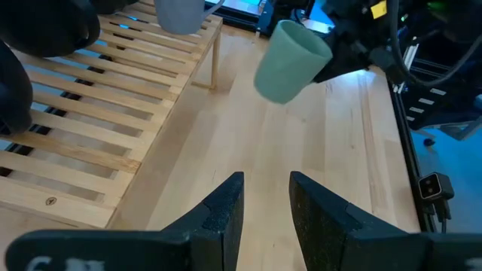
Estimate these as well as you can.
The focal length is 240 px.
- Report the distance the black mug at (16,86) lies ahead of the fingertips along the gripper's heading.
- 0.121 meters
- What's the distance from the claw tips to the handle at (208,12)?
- 0.380 meters
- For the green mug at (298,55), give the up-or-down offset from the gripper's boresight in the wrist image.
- 0.048 meters up
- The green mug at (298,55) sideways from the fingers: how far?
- 0.066 meters to the right
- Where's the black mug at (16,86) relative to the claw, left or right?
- Left
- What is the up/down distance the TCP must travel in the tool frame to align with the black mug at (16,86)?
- 0.025 meters up
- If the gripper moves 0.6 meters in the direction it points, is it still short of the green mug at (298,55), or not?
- No
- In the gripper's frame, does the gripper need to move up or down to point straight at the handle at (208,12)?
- Up
